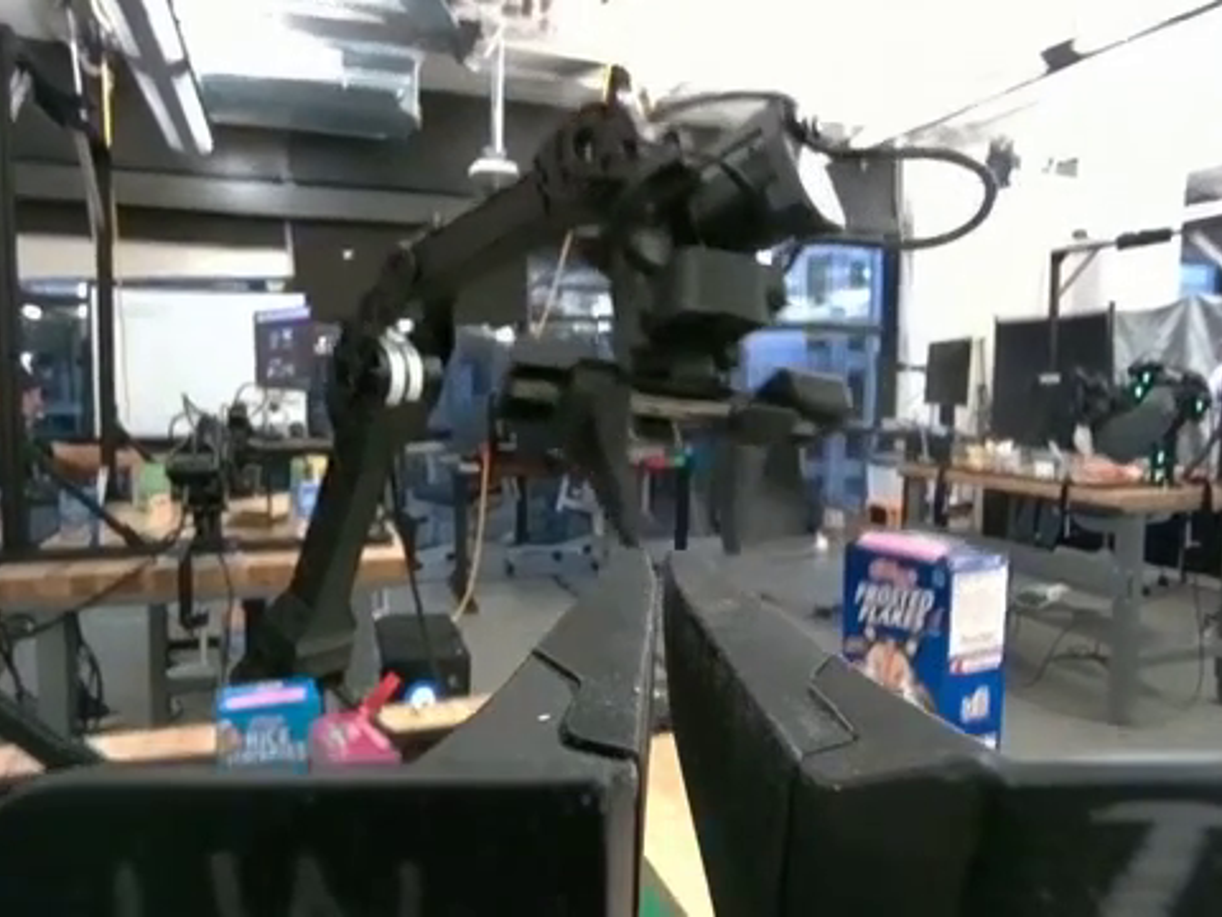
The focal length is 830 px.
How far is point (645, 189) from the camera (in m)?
0.443
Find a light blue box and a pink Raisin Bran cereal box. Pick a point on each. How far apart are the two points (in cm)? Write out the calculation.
Light blue box: at (268, 711), depth ≈ 60.9 cm
Pink Raisin Bran cereal box: at (922, 589), depth ≈ 40.9 cm
Gap across the image ≈ 42.1 cm
Depth gap = 60.9 − 40.9 = 20.0 cm
Distance = √(gap across the image² + depth gap²) = √(42.1² + 20.0²) = 46.6 cm
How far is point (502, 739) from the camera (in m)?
0.062
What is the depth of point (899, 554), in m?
0.420
